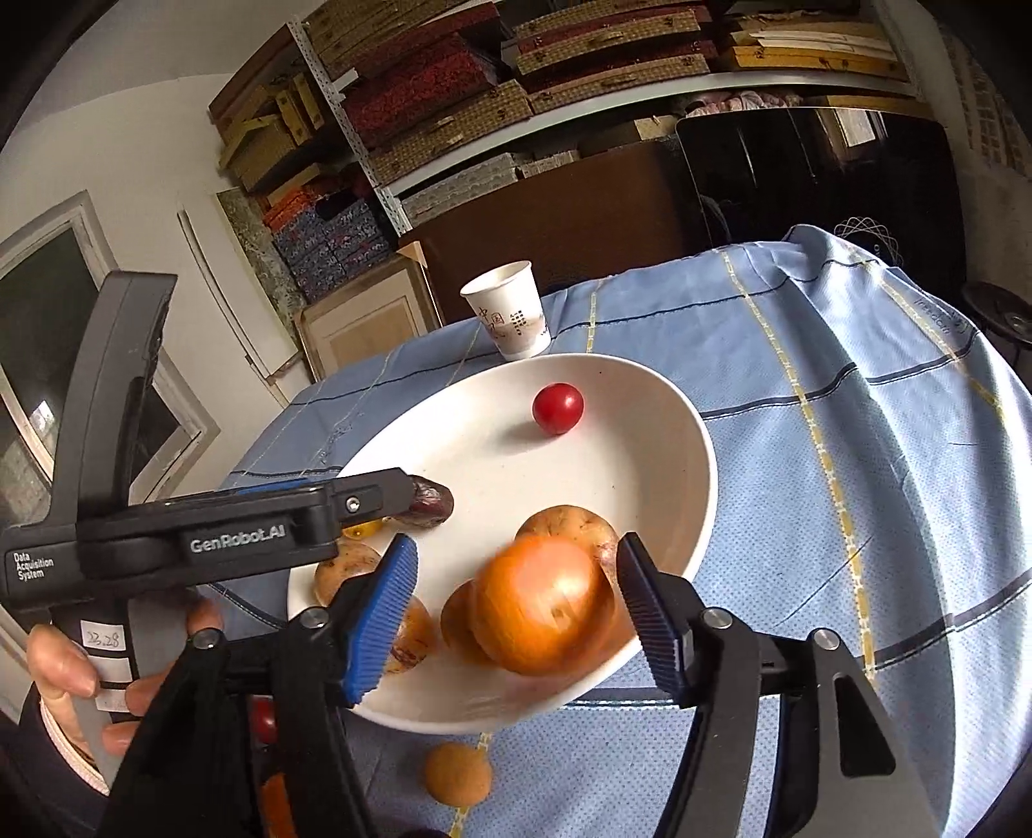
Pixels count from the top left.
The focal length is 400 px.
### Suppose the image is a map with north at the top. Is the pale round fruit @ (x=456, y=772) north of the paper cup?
no

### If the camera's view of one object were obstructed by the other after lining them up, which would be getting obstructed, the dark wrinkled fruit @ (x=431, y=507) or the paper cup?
the paper cup

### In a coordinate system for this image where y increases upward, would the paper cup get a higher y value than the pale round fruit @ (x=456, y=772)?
yes

